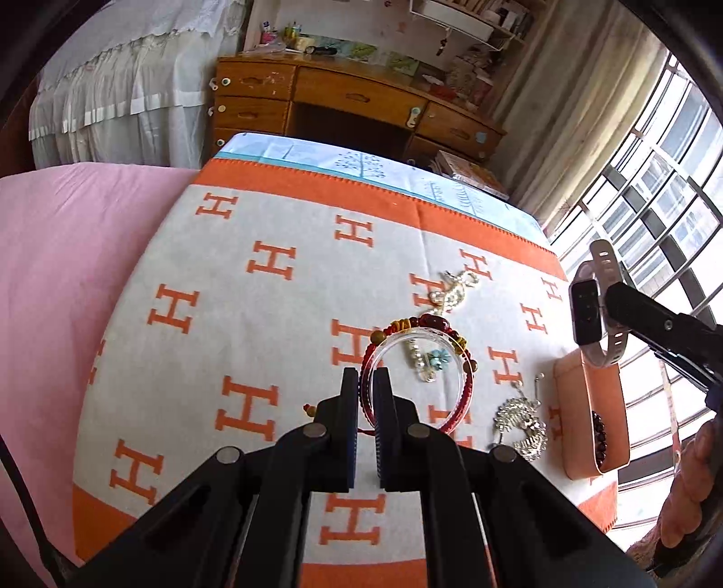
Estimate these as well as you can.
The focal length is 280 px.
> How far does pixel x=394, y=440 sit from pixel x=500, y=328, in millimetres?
282mm
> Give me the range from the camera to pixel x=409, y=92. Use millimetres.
779mm
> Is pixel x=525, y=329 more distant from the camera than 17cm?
yep
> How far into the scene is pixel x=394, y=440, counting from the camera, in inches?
3.0in
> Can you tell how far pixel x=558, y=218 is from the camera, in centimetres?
64.4cm
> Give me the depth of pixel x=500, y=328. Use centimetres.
30.7cm
